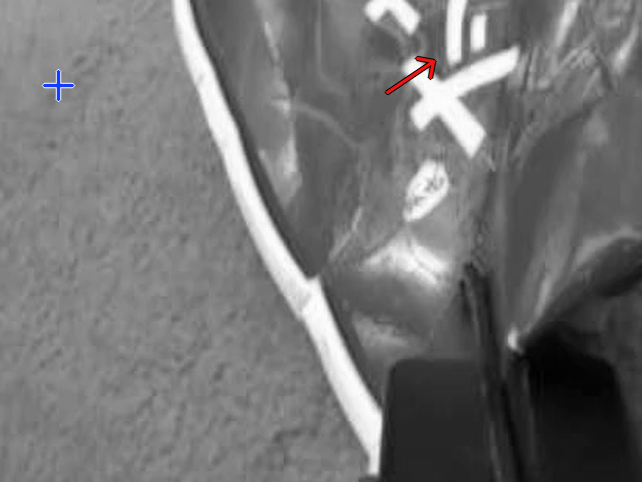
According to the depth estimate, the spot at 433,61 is 14 cm from the camera.
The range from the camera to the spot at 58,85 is 27 cm.
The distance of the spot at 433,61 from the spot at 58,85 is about 16 cm.
